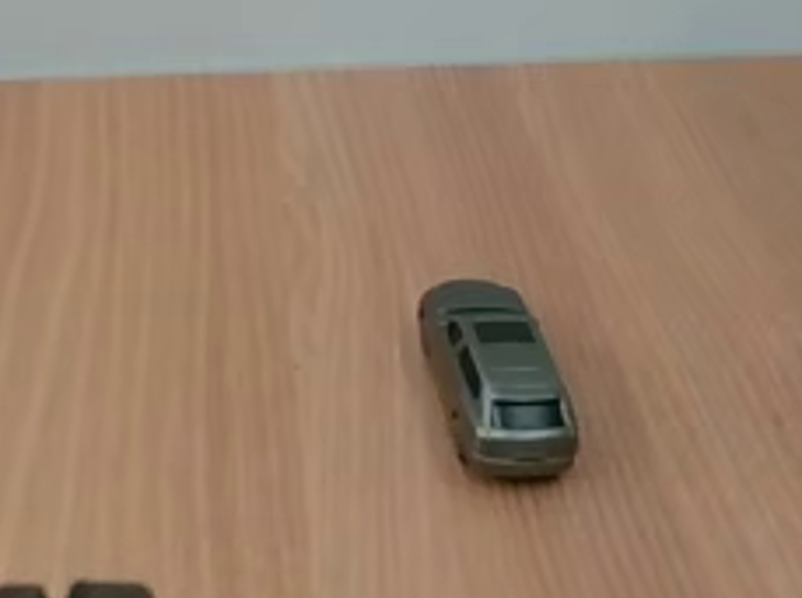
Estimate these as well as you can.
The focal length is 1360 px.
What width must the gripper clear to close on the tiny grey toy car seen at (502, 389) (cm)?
2.7 cm

